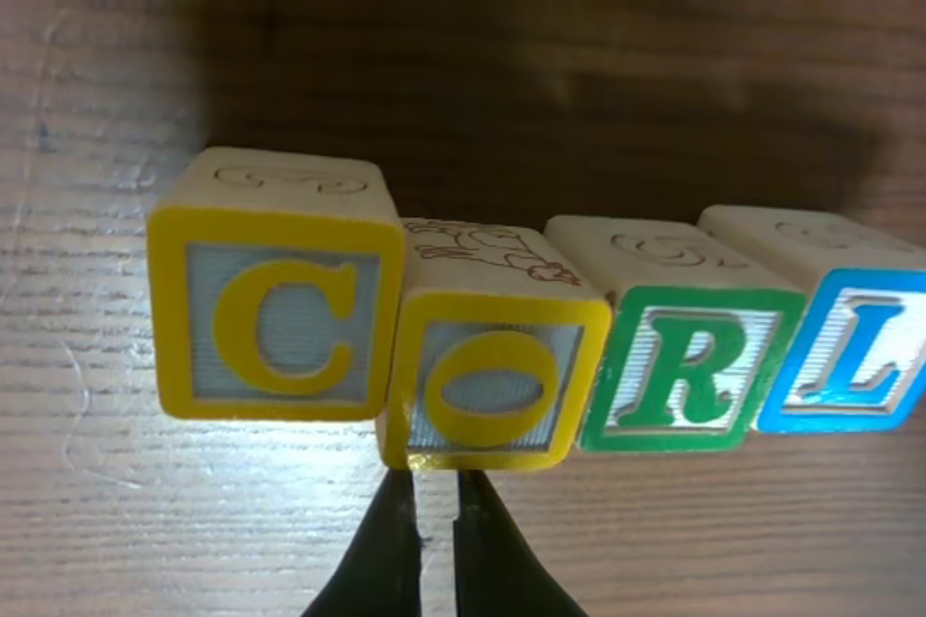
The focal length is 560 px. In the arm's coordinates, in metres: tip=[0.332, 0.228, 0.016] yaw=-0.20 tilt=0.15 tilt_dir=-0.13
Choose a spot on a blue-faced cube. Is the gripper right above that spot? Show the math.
Blue-faced cube: at (889, 314)
Spot straight below the gripper: (402, 423)
Gap right in the image ≈ 0.071 m
Gap up in the image ≈ 0.035 m
Image right, in the arm's axes = (cos(yaw), sin(yaw)) = (cos(-0.20), sin(-0.20)) = (0.980, -0.199)
Image up, in the arm's axes = (-sin(yaw), cos(yaw)) = (0.199, 0.980)
Move = gap right · image right + gap up · image up = 0.071 · (0.980, -0.199) + 0.035 · (0.199, 0.980) = (0.077, 0.020) m
New position = tip + move = (0.332, 0.228) + (0.077, 0.020) = (0.409, 0.248) m
Length of the move = √(0.077² + 0.020²) = 0.080 m
Lined up (within 0.02 m)? 0.080 ≥ 0.02, so no
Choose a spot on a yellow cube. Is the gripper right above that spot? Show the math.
Yellow cube: at (503, 317)
Spot straight below the gripper: (402, 423)
Gap right in the image ≈ 0.009 m
Gap up in the image ≈ 0.041 m
Image right, in the arm's axes = (cos(yaw), sin(yaw)) = (cos(-0.20), sin(-0.20)) = (0.980, -0.199)
Image up, in the arm's axes = (-sin(yaw), cos(yaw)) = (0.199, 0.980)
Move = gap right · image right + gap up · image up = 0.009 · (0.980, -0.199) + 0.041 · (0.199, 0.980) = (0.017, 0.038) m
New position = tip + move = (0.332, 0.228) + (0.017, 0.038) = (0.349, 0.266) m
Length of the move = √(0.017² + 0.038²) = 0.042 m
Lined up (within 0.02 m)? 0.042 ≥ 0.02, so no
